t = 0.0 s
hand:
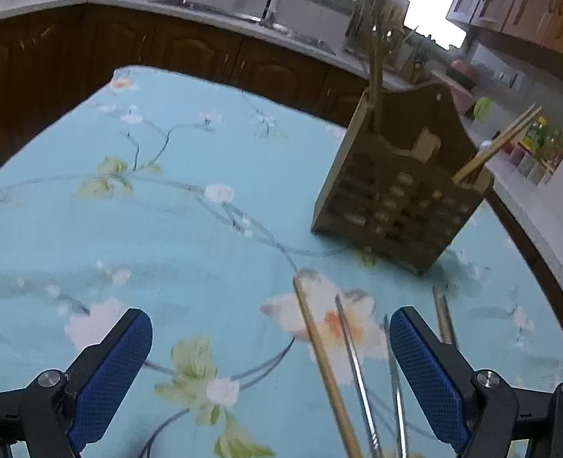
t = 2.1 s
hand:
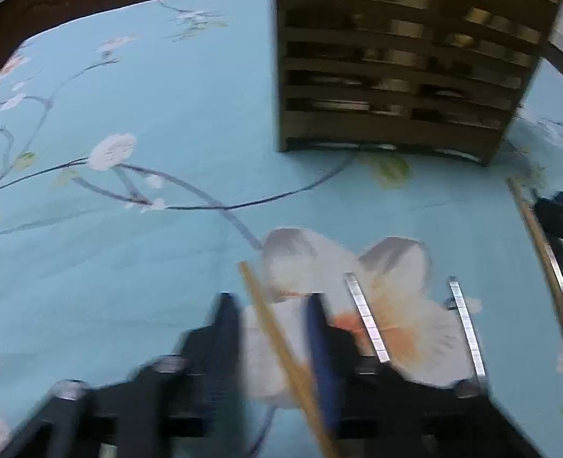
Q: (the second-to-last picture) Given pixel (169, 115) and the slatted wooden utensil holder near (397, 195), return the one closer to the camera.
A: The slatted wooden utensil holder near (397, 195).
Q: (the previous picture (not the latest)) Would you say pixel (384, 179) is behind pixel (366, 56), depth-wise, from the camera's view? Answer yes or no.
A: No.
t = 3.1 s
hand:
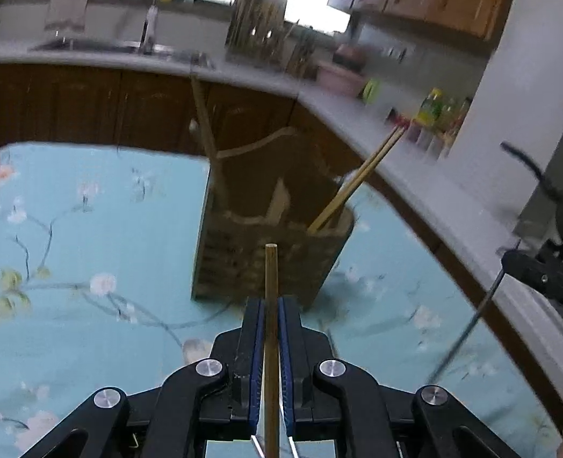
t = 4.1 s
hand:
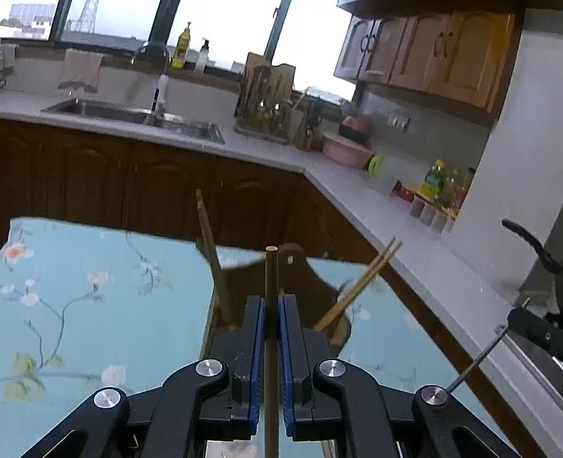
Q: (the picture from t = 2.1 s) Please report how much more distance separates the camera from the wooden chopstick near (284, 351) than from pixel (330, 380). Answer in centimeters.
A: Roughly 3.6 cm.
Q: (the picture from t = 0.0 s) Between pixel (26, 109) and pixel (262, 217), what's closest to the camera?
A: Pixel (262, 217).
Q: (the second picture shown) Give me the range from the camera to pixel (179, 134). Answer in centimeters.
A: Roughly 18.6 cm.
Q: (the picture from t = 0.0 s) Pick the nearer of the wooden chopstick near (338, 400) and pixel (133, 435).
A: Pixel (133, 435).
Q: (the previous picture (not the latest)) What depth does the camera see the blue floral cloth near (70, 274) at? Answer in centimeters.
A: Roughly 31.0 cm.
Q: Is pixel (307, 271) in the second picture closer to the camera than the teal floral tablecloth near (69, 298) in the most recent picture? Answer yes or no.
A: Yes.
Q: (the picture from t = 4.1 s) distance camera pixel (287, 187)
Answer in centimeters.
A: Roughly 142.4 cm.
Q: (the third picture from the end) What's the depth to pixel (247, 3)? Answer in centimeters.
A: Roughly 33.9 cm.
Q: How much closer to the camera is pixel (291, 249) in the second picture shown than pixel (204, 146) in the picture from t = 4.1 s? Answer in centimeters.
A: 109.6 cm.
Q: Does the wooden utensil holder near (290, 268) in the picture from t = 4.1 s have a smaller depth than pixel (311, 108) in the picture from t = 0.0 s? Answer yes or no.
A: Yes.
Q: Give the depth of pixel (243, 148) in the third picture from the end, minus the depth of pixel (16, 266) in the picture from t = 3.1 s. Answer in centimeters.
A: -10.4 cm.
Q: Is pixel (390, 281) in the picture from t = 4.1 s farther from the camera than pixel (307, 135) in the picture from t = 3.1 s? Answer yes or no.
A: No.
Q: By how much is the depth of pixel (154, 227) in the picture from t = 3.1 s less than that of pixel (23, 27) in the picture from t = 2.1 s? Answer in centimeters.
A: 35.3 cm.
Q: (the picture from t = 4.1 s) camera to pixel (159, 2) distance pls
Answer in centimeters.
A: Roughly 147.7 cm.
